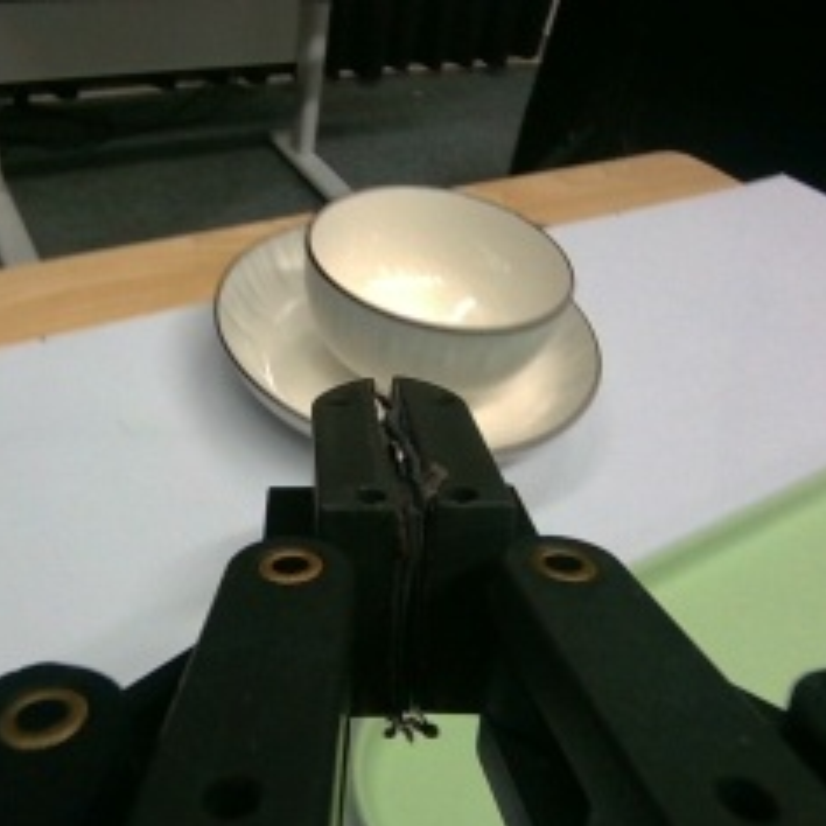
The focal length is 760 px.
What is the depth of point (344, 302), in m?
0.297
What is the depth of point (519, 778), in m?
0.073
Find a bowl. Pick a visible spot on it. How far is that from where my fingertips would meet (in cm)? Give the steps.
Where the fingertips would meet: pixel (376, 470), depth ~ 11.4 cm
Bowl: pixel (439, 274), depth ~ 36.9 cm
Ahead = object depth - fingertip depth = 36.9 - 11.4 = 25.5 cm
Right of the fingertips ~ 5.2 cm
Down from the fingertips ~ -7.8 cm
Distance = sqrt(ahead**2 + right**2 + down**2) = sqrt(25.5**2 + 5.2**2 + (-7.8)**2) = 27.2 cm
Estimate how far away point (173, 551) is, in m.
0.288
